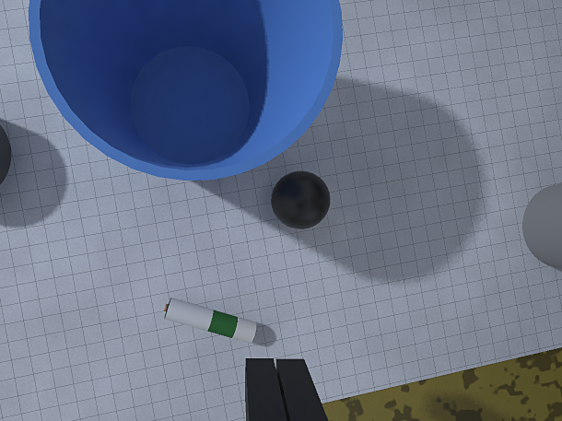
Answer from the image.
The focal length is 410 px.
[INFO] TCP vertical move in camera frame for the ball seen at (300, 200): up
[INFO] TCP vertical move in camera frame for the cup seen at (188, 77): up
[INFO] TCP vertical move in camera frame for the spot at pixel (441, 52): up
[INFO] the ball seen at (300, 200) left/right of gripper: right
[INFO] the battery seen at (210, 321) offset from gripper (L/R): left by 2.3 cm
